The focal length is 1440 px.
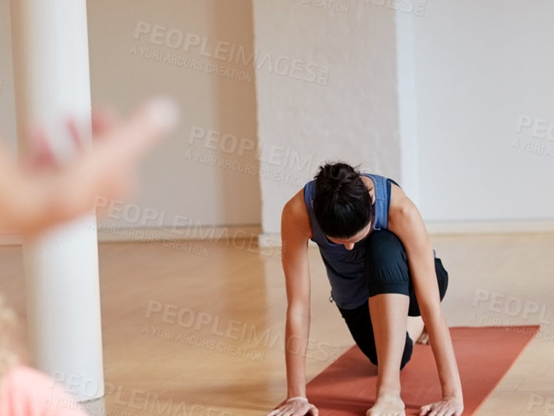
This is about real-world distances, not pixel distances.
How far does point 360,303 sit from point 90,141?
420cm

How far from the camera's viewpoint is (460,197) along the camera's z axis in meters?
9.29

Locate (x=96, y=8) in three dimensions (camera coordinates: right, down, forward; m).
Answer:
(-1.23, -1.36, 9.76)

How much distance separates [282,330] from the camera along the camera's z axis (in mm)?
6279

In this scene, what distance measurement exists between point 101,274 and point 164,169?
5.06 ft

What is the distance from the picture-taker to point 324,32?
8.93m

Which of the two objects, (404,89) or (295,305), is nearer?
(295,305)

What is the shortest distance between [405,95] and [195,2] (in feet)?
5.19

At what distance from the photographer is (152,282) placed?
7954 mm

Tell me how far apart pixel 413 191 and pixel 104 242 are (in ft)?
7.24

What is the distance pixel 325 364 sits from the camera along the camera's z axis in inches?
217

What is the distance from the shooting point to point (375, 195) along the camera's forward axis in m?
4.33

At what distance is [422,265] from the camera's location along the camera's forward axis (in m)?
4.35

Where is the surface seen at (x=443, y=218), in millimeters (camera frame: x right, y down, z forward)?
(1070, 67, 9340)

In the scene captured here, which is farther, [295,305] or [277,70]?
[277,70]

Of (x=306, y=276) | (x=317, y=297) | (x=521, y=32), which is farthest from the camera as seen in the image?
(x=521, y=32)

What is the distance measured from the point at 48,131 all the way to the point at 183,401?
441cm

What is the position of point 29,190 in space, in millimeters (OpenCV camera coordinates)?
(-105, -7, 606)

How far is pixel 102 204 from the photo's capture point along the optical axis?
668 millimetres

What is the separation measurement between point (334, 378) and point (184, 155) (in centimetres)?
473

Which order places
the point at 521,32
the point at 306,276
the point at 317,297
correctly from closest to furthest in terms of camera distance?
the point at 306,276 < the point at 317,297 < the point at 521,32

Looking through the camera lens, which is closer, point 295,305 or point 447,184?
point 295,305

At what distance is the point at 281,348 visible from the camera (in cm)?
589
